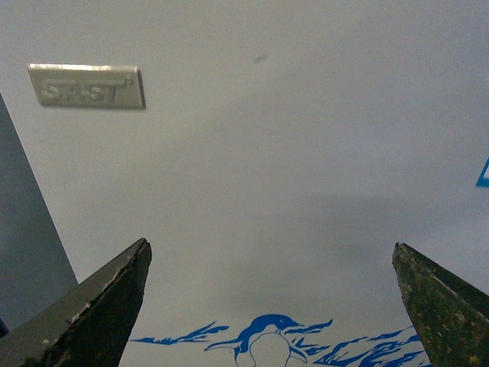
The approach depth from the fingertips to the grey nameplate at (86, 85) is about 11.7 centimetres.
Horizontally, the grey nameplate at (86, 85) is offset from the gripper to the left.
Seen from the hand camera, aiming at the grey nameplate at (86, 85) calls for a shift up.
